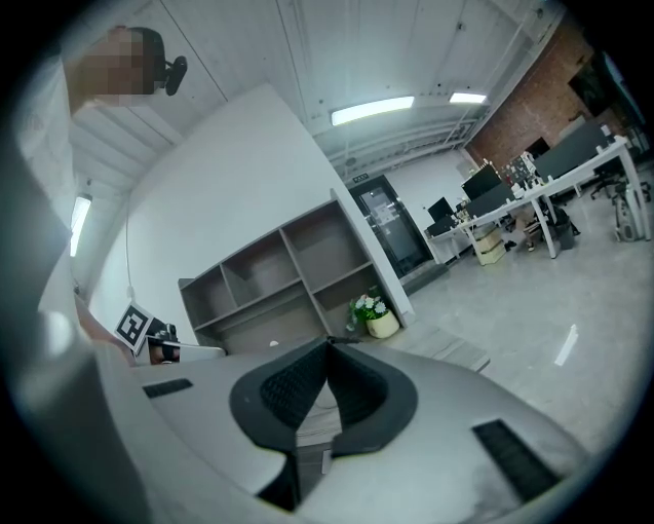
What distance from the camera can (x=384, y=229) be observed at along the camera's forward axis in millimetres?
3445

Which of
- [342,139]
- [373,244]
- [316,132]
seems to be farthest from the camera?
[342,139]

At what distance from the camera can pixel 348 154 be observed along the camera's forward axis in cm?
247.6

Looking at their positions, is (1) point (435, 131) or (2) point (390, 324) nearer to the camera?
(2) point (390, 324)

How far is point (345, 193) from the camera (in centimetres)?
72.0

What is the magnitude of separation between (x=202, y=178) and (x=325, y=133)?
1879 mm

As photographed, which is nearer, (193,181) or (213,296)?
(213,296)

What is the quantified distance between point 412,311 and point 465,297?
2098 millimetres

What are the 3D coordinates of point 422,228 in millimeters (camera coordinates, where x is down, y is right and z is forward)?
(-781, 2259, 3262)

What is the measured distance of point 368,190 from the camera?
3.552m

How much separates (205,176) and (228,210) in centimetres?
40.9

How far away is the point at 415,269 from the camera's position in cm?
328.3

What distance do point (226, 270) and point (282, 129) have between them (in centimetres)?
93.9

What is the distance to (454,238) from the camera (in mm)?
3055

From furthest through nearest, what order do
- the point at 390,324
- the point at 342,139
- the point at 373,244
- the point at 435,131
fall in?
the point at 435,131 → the point at 342,139 → the point at 373,244 → the point at 390,324

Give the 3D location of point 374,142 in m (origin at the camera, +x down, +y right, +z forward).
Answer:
(-2.207, 0.879, 2.347)

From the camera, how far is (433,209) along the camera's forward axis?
2729 millimetres

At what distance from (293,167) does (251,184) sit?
261 millimetres

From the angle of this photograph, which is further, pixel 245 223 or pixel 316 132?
pixel 316 132

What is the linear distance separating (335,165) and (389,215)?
5.658 feet

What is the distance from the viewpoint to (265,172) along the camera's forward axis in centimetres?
77.2

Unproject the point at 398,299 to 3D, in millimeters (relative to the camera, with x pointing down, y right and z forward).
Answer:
(171, 326, 654)

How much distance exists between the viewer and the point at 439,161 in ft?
10.918
